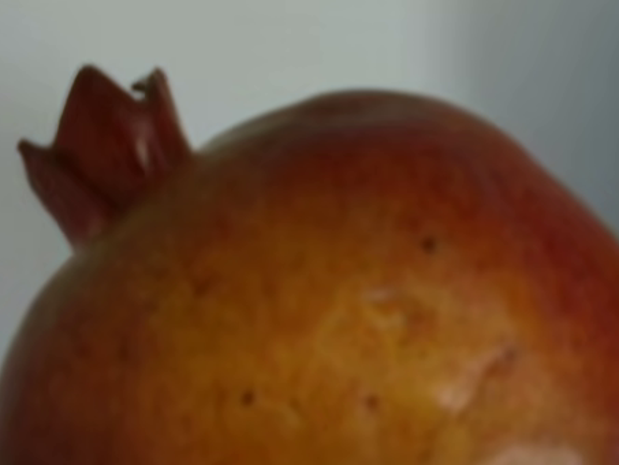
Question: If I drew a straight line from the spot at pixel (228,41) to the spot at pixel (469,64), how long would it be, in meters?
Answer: 0.074 meters

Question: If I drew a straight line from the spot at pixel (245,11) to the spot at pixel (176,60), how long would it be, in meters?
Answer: 0.026 meters

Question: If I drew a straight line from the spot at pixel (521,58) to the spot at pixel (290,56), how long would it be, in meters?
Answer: 0.072 meters

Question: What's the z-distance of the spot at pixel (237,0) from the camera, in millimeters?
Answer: 254 millimeters

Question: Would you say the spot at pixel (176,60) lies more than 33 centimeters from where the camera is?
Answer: nope

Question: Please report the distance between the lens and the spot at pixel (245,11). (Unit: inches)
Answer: 10.0 inches

